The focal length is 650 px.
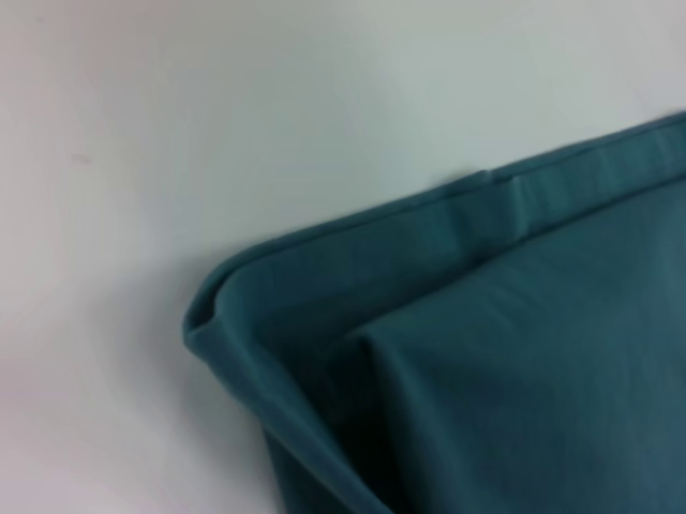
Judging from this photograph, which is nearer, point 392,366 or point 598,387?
point 392,366

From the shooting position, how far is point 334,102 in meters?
0.253

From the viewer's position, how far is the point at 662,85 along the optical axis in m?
0.372

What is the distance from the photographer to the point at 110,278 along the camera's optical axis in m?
0.192

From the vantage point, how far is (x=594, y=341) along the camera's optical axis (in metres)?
0.244

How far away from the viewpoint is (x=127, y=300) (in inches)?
7.58

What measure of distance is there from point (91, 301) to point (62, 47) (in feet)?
0.270

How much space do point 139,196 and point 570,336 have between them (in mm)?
157

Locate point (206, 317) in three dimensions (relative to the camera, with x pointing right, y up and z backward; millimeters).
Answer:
(-40, -17, -201)

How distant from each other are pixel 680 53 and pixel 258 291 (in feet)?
1.062

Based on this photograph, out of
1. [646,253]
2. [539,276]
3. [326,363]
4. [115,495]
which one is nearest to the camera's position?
[115,495]

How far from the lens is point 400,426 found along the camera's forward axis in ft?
0.659

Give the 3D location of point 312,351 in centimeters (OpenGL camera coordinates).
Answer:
(-0.8, -2.9, -21.3)

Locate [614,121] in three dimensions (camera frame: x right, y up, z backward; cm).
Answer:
(14.3, 7.2, -33.9)

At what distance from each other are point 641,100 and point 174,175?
0.880 feet

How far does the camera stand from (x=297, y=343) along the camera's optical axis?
0.212 m

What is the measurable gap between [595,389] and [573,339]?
1.9 cm

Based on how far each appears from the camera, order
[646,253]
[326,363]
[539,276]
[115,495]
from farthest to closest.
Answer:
1. [646,253]
2. [539,276]
3. [326,363]
4. [115,495]

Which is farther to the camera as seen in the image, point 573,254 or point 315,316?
point 573,254

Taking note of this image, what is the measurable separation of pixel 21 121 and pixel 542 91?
23.2 cm

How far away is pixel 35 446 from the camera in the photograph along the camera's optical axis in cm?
17.0

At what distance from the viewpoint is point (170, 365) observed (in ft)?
0.633
